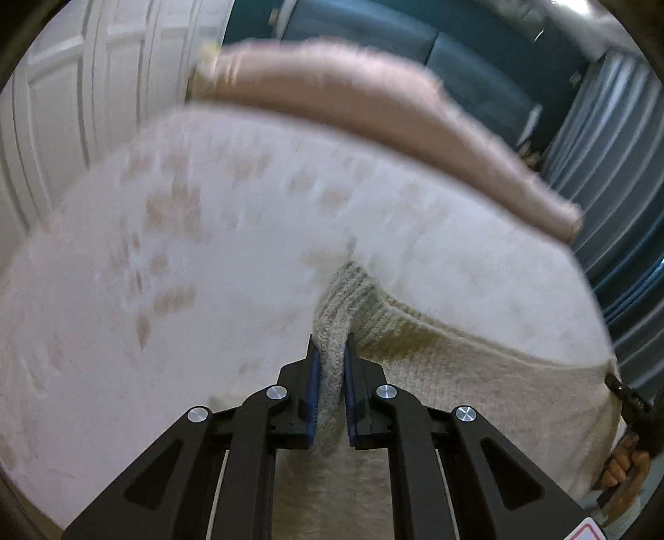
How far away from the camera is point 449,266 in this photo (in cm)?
39.3

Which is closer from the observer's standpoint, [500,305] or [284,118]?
[500,305]

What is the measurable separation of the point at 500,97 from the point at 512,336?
1.809 meters

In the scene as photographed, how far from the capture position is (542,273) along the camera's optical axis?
0.570m

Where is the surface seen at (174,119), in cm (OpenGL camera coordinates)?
(-35.6, 35.7, -41.2)

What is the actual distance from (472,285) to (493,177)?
0.542 meters

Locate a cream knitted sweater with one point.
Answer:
(436, 374)

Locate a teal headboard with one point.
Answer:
[415, 45]

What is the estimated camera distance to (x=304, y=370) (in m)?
0.092

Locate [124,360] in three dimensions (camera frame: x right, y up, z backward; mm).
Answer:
(-179, -70, -157)

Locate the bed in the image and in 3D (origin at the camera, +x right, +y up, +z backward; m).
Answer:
(165,270), at (-0.171, 0.009, -0.223)

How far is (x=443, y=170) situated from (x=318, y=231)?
577mm

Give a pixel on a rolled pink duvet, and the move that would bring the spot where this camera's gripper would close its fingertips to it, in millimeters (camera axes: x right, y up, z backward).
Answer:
(373, 108), offset (108, 494, -447)

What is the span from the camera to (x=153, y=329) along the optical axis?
7.29 inches

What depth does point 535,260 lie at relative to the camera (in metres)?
0.606

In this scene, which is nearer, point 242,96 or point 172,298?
point 172,298

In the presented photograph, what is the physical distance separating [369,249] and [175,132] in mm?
445

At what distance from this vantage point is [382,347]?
0.535ft

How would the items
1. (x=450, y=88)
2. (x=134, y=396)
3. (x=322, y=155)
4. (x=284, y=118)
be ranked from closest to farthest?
(x=134, y=396) < (x=322, y=155) < (x=284, y=118) < (x=450, y=88)

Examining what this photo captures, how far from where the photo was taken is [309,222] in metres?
0.341

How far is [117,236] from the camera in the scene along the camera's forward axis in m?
0.218
